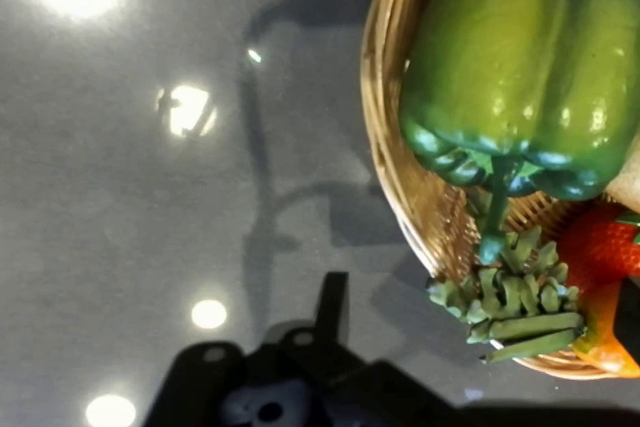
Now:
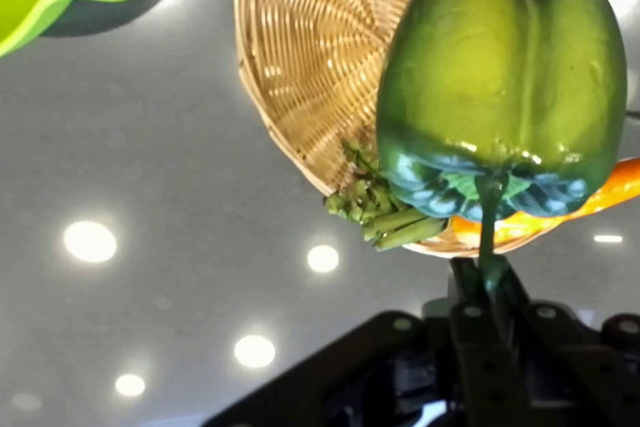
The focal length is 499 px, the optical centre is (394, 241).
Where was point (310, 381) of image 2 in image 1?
on the gripper
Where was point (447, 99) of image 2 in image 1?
moved
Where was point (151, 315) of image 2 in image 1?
[62, 419]
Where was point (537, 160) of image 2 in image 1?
moved
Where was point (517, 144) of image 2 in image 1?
moved
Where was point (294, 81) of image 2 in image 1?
hidden
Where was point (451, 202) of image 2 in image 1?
moved
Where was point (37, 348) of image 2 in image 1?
out of view
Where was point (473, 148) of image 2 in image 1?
moved
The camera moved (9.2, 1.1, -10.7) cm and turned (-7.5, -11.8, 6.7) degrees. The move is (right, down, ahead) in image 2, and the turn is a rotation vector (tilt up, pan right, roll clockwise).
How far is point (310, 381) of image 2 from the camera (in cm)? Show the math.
Same point in image 1: it moves with the camera, so can't triangulate
Estimated depth ≈ 9.8 cm
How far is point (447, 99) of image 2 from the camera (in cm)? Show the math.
Same point in image 1: it moved, so can't triangulate
Estimated depth ≈ 14.2 cm
